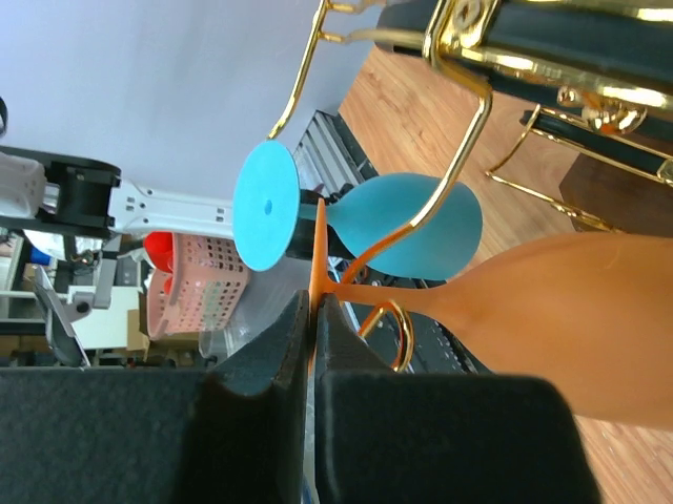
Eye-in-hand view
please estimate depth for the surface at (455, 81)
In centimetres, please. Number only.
12.1
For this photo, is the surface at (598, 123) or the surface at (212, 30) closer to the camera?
surface at (598, 123)
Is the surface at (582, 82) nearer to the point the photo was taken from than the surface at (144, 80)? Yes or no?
Yes.
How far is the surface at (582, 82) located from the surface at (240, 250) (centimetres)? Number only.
20.6
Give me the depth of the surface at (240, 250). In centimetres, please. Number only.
25.7
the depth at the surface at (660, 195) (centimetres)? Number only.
29.5
